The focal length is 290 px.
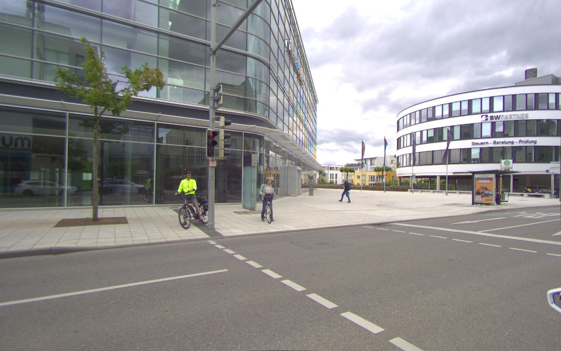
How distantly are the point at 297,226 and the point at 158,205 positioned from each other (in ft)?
26.2

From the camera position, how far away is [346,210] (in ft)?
49.3

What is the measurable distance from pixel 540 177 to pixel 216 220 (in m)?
54.1

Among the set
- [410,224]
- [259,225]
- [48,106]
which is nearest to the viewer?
[259,225]

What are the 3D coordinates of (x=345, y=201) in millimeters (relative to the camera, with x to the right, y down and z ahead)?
(4740, 1715, 21837)

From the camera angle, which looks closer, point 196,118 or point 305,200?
point 196,118

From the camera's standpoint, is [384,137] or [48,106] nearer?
[48,106]

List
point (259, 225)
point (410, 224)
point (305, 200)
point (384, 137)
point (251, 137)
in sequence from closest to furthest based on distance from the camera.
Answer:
point (259, 225)
point (410, 224)
point (251, 137)
point (305, 200)
point (384, 137)

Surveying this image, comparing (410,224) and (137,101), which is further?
(137,101)

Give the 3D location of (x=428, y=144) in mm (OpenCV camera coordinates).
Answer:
(25218, -5547, 49885)

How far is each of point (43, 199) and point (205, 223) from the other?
26.7 feet

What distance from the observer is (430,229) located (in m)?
9.61

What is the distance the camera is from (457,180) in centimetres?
5633

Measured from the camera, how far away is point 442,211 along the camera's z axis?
15.4 m

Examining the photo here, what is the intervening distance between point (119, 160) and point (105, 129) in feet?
4.97

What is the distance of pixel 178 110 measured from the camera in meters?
15.1

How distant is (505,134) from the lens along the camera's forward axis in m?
42.8

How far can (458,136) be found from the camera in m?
46.1

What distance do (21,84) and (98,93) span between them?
236 inches

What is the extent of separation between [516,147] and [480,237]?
5024 cm

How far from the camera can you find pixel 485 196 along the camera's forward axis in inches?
808

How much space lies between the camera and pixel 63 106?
472 inches

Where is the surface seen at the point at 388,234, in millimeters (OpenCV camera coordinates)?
(3159, 1629, 8597)
